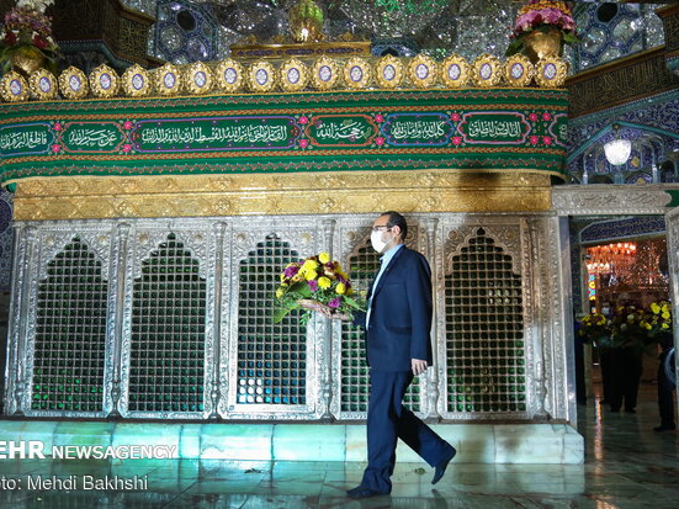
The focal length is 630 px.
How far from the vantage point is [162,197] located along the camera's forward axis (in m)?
4.99

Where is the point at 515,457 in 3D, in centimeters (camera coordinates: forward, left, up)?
(442, -122, -141)

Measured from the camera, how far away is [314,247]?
489 centimetres

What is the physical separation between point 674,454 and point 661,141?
7.77 meters

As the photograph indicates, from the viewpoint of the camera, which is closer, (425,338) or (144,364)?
(425,338)

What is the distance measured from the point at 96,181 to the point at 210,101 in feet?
3.69

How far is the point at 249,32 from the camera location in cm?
1134

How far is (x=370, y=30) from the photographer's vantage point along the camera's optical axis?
38.1ft

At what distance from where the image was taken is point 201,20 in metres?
11.1

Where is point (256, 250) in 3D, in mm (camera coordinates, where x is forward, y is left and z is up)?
(4941, 646, 29)

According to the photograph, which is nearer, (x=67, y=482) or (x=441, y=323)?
(x=67, y=482)

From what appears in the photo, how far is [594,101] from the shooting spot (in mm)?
11708

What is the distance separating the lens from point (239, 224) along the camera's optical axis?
496cm

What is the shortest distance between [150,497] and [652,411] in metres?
6.83

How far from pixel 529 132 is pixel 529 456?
2.35m

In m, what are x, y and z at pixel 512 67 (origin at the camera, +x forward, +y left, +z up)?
(4.80, -1.30, 1.41)

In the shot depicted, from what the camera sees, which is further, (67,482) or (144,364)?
(144,364)

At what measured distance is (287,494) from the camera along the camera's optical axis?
3347 mm

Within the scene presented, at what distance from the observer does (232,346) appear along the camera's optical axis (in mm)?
4824

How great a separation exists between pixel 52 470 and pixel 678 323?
439cm

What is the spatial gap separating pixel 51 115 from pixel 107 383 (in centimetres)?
217
